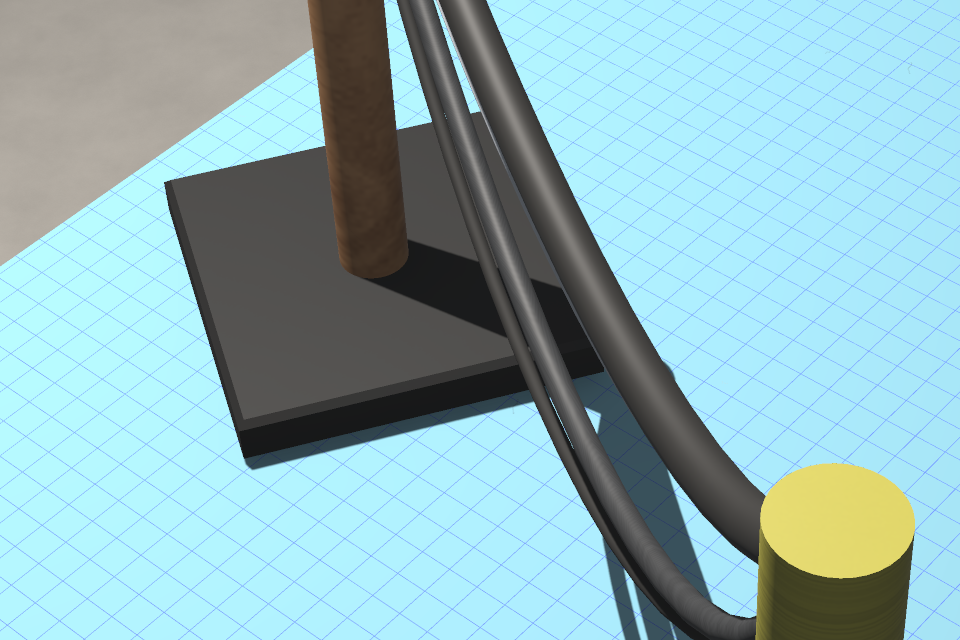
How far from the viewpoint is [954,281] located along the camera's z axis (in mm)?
730

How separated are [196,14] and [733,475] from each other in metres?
1.690

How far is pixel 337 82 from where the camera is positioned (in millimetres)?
673

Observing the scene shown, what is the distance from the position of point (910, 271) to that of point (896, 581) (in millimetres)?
414

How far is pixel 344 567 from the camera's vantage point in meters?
0.662

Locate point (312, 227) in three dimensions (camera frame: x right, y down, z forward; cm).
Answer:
(-5.0, -2.7, 73.9)

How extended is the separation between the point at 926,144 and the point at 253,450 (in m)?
0.237

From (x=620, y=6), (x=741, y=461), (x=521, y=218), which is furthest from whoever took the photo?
(x=620, y=6)

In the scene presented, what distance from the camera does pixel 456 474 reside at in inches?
26.95

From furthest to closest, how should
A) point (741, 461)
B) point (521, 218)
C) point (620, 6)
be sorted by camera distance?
point (620, 6) → point (521, 218) → point (741, 461)

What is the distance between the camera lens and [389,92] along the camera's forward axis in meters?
0.683

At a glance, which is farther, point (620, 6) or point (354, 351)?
point (620, 6)

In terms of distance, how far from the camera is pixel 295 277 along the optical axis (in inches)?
28.50

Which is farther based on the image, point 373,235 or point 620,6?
point 620,6

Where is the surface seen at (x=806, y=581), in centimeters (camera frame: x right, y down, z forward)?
(4.3, 3.4, 32.7)

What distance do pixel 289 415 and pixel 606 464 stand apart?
22.2 centimetres

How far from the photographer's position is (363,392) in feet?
2.260

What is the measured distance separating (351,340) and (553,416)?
19.6 centimetres

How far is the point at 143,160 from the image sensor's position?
189.9 cm

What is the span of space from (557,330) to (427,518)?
0.225 feet

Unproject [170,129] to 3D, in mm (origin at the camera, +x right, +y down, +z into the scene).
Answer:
(-239, -147, 1925)

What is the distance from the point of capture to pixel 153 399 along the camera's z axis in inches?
28.03
